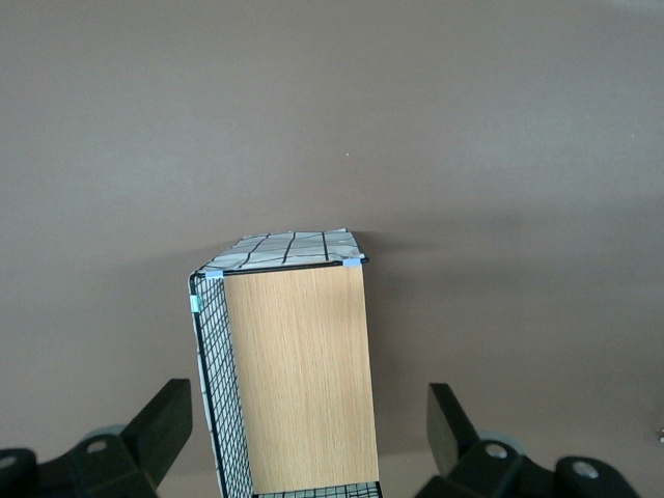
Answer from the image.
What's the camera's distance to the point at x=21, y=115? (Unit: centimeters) 53.5 centimeters
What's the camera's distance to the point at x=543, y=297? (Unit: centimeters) 58.8 centimeters
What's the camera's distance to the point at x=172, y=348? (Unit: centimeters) 58.3 centimeters
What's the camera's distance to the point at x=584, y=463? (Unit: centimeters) 9.2 centimeters
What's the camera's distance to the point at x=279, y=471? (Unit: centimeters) 43.4 centimeters
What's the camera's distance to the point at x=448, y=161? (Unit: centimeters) 55.5 centimeters
